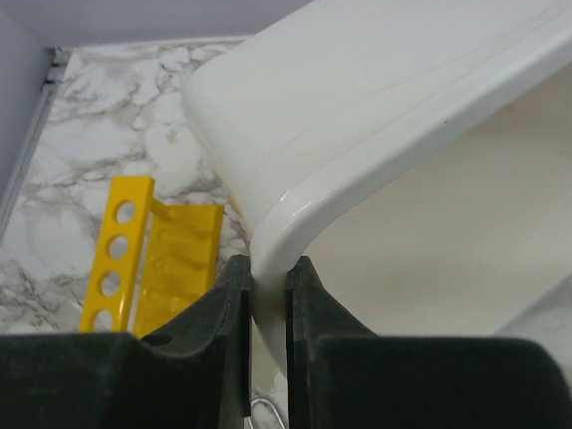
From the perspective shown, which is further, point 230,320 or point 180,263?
point 180,263

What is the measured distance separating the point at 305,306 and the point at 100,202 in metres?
0.436

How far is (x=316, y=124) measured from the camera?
16.6 cm

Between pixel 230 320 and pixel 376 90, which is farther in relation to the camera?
pixel 376 90

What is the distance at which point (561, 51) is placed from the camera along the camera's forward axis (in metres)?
0.130

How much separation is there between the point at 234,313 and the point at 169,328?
0.015m

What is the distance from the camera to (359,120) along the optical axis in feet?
0.517

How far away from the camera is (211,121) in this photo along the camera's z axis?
20.1 cm

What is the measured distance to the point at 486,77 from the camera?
0.132 metres

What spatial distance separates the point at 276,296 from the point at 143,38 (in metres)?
0.531

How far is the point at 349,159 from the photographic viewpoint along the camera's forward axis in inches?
5.11

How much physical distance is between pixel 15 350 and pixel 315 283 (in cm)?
8.4

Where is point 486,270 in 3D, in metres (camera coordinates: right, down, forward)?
(0.167, 0.046, 0.322)

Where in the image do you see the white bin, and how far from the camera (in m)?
[367,152], 0.129 m

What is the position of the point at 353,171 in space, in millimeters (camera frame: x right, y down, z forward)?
(22, -14, 126)

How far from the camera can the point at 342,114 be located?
163 mm

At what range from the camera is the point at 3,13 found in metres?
0.525

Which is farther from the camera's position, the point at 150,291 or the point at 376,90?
the point at 150,291

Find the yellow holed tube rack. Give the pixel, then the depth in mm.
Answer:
(129, 257), 331 mm
